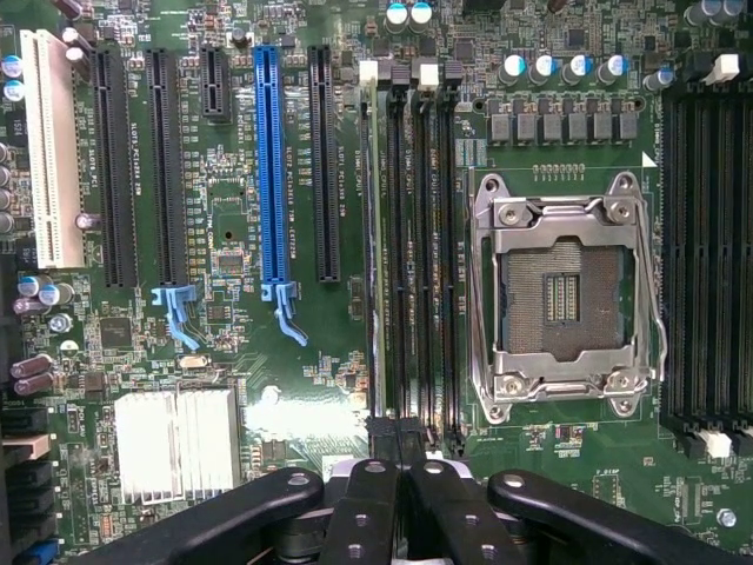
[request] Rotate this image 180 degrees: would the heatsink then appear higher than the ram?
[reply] yes
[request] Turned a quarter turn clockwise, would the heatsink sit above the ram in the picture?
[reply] yes
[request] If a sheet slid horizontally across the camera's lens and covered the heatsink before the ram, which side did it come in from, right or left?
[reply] left
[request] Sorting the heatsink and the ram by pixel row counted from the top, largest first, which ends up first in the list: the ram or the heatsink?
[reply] the heatsink
